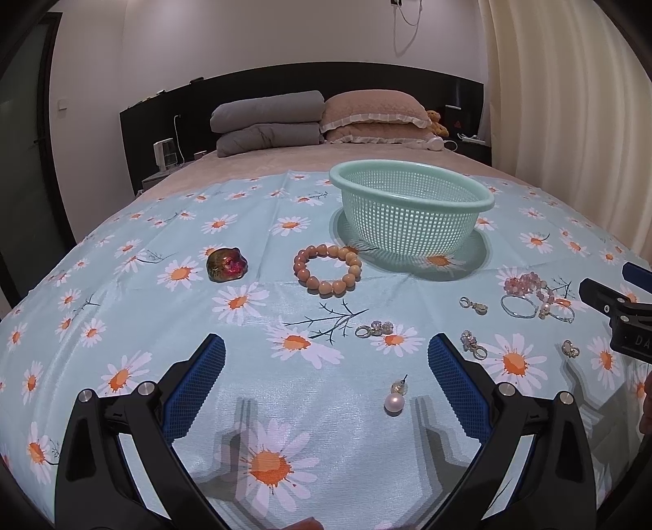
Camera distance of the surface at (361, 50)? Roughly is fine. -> 51 inches
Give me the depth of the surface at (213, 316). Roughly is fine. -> 8 inches
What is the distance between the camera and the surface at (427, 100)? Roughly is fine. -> 58 inches
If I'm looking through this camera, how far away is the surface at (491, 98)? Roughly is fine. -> 45 inches
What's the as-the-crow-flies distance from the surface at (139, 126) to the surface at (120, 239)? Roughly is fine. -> 73 inches
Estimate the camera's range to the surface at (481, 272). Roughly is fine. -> 10 inches
